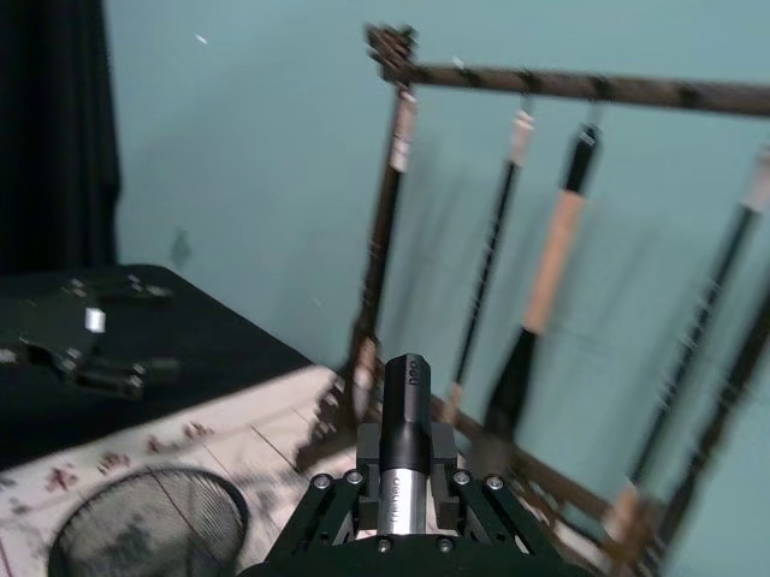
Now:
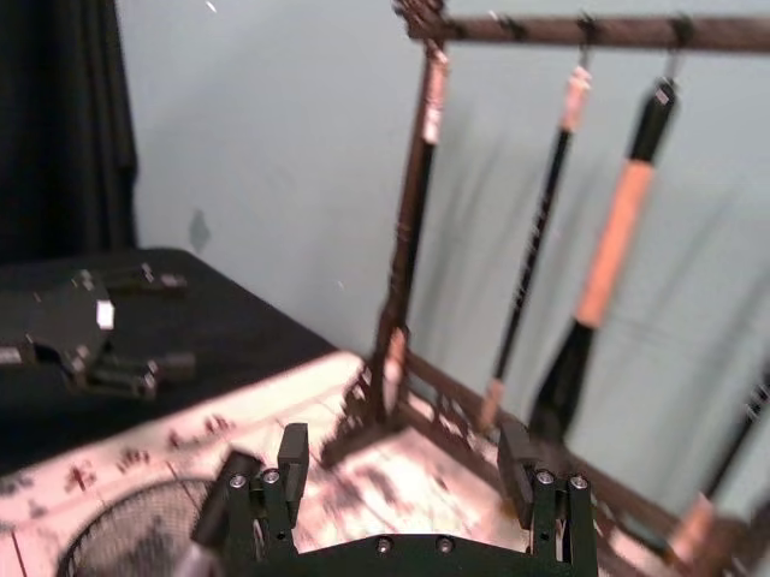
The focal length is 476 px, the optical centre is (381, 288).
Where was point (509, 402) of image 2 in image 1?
[467, 404]
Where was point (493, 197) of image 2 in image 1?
[455, 221]
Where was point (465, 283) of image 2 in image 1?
[430, 299]
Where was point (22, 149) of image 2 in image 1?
out of view
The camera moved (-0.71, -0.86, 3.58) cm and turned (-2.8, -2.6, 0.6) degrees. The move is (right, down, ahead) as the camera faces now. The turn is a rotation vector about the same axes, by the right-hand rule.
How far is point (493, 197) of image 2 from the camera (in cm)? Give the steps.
In image 1: (455, 221)
Lens distortion: small
Without the rotation = (455, 221) rotated by (2.8, 2.6, -0.6) degrees = (477, 196)
Shift in x = 477 − 493 = -16 px
Pixels from centre = 477 − 381 = 96 px
Depth = (focal length × move right − pixels from centre × move ahead) ÷ shift = (476 × (-0.71) − 96 × 3.58) ÷ (-16) = (-337.96 − 343.68) ÷ (-16) = -681.64 ÷ (-16) = 42.6 cm
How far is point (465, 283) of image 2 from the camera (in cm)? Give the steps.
In image 1: (430, 299)
Lens distortion: small
Without the rotation = (430, 299) rotated by (2.8, 2.6, -0.6) degrees = (452, 275)
Shift in x = 452 − 465 = -13 px
Pixels from centre = 452 − 381 = 71 px
Depth = (focal length × move right − pixels from centre × move ahead) ÷ shift = (476 × (-0.71) − 71 × 3.58) ÷ (-13) = (-337.96 − 254.18) ÷ (-13) = -592.14 ÷ (-13) = 45.5 cm
